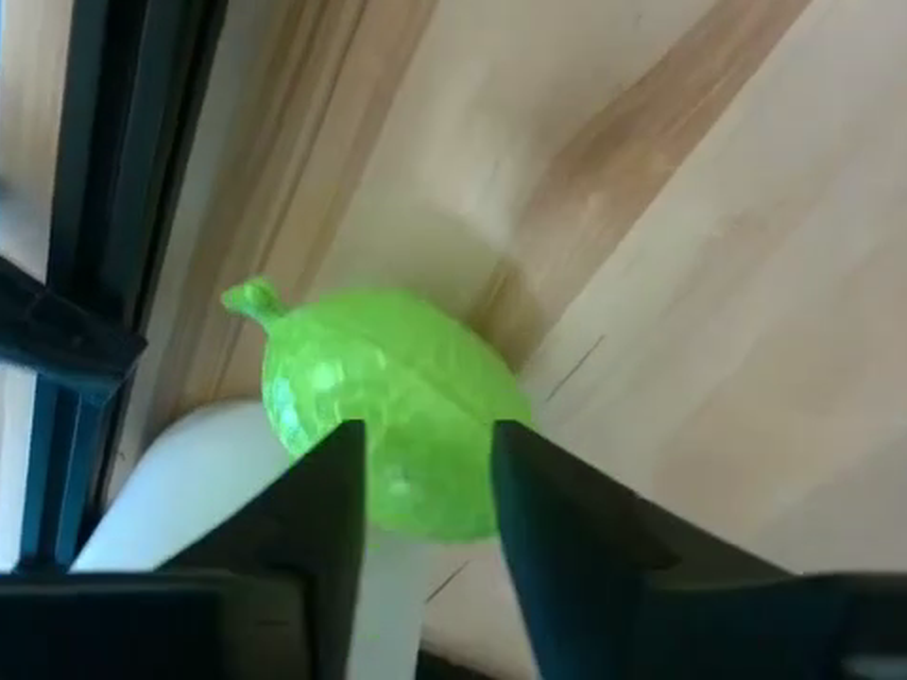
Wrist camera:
For alignment with the light green toy fruit, how should the TCP move sideways and vertically in the tool frame? Tell me briefly. Just 1.2 cm left and 1.1 cm up.
how far in front of the tool tip is the light green toy fruit, along the approach
Tell me briefly. Still 1.6 cm.
